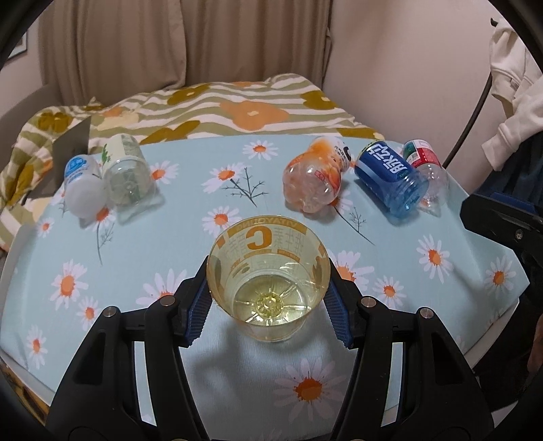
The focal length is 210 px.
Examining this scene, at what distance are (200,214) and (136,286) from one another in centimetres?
10.2

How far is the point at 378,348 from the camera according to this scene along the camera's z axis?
4.9cm

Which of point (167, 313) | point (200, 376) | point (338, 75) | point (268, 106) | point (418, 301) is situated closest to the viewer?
point (167, 313)

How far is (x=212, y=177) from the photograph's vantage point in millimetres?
257

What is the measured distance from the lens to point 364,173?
24.3cm

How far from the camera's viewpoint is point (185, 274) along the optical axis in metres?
0.168

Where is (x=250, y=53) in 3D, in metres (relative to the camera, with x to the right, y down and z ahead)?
(-0.136, -1.070, 1.166)

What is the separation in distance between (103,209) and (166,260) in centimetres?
12.9

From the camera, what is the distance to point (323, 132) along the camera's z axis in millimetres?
557

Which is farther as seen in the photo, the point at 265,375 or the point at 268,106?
the point at 268,106

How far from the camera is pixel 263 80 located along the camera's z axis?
4.467 feet

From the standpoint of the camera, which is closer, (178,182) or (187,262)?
(187,262)

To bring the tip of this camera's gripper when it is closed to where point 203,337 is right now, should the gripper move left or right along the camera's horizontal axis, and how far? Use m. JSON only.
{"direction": "left", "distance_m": 0.051}

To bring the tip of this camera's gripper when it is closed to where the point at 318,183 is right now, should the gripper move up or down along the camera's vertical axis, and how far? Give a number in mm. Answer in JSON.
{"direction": "up", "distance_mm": 57}

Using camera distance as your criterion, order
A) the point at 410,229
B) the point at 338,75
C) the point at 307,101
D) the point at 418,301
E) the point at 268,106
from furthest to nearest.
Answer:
the point at 338,75 → the point at 307,101 → the point at 268,106 → the point at 410,229 → the point at 418,301

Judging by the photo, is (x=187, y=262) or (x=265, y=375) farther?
(x=187, y=262)

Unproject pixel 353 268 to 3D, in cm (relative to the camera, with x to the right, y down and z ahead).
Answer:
(7.9, 5.8, 18.3)

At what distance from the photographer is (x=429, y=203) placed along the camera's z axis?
242mm

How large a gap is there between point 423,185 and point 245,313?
231 millimetres

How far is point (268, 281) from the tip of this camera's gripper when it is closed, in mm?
21

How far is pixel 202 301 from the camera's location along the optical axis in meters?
0.086

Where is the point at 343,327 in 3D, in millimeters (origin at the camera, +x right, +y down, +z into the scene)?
(29, 48, 70)

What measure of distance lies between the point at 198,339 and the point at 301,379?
0.275 ft

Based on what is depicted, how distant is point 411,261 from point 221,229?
0.209 m

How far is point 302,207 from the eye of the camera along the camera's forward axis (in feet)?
0.711

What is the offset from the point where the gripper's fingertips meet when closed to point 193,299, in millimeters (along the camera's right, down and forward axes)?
(-32, 4, -52)

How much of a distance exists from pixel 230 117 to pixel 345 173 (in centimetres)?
62.0
